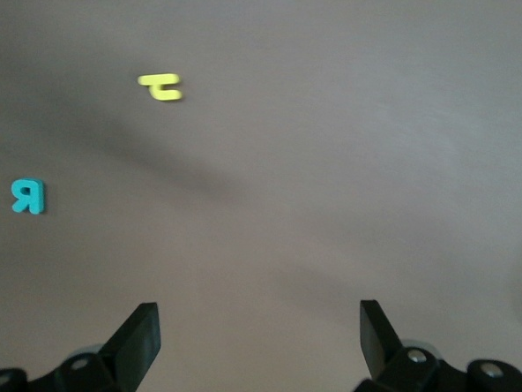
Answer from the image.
fingertip-to-teal letter at (27, 191) distance = 30cm
